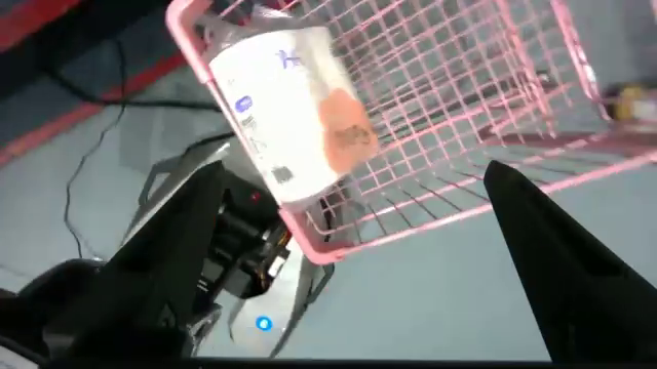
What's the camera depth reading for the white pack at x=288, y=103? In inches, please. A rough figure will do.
About 13 inches
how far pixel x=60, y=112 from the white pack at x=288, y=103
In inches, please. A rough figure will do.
About 45 inches
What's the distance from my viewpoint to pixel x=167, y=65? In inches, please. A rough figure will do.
About 40 inches
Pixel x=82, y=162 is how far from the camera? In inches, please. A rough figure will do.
About 46 inches
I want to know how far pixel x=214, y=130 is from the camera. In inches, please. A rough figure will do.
About 42 inches
